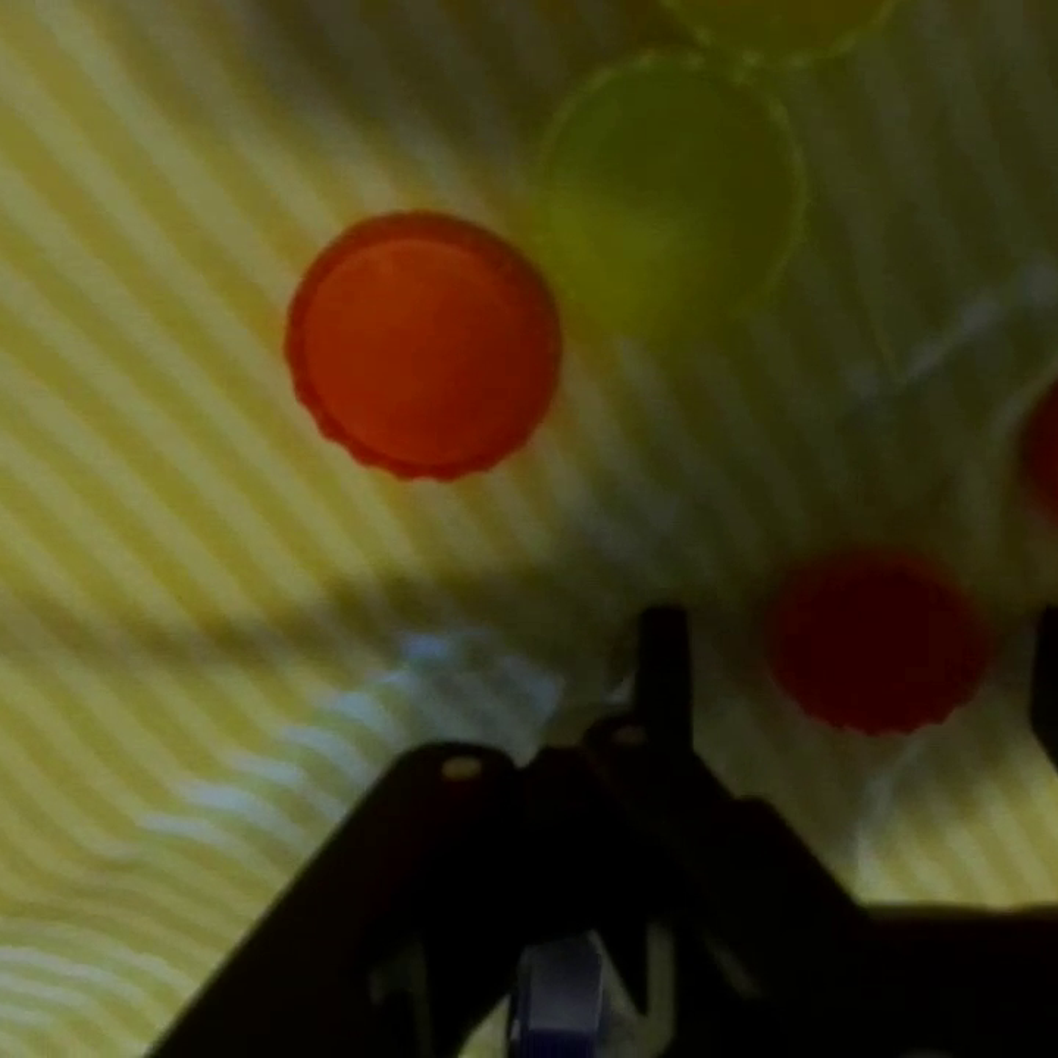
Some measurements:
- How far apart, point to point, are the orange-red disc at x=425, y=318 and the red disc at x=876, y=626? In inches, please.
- I'd say 3.0 inches.
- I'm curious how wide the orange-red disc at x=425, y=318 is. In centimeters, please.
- My estimate is 3.2 centimeters.
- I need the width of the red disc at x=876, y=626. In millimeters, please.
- I'd estimate 33 millimeters.
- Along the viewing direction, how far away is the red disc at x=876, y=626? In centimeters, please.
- Roughly 15.7 centimeters.
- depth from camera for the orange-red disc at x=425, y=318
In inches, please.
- Looks like 5.0 inches.
